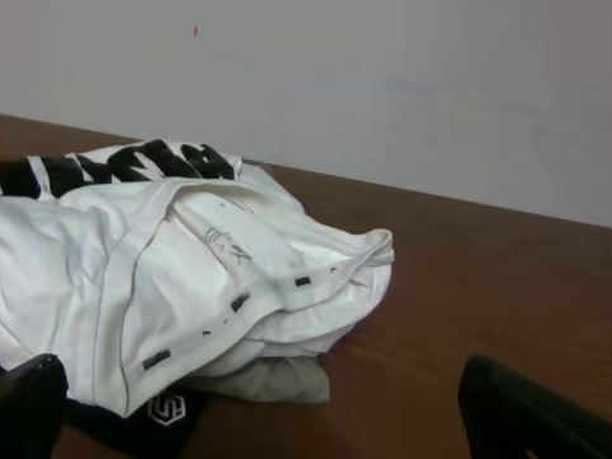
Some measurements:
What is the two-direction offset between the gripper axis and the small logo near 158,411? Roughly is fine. It needs 56 millimetres left and 125 millimetres down.
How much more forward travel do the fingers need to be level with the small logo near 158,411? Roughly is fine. Approx. 96 millimetres.
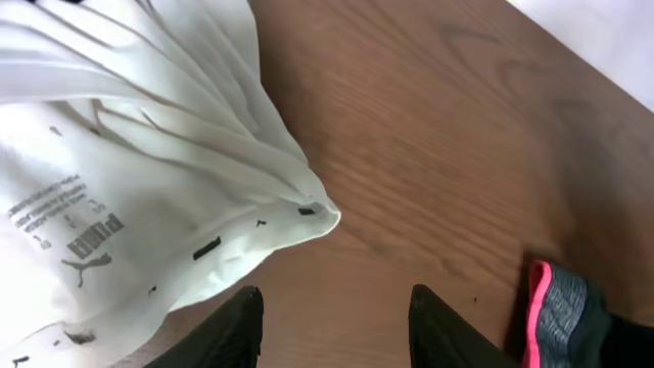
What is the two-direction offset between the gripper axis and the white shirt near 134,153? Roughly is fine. It needs 69 millimetres left and 30 millimetres up.
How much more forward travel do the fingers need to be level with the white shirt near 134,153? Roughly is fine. Approx. 39 millimetres.
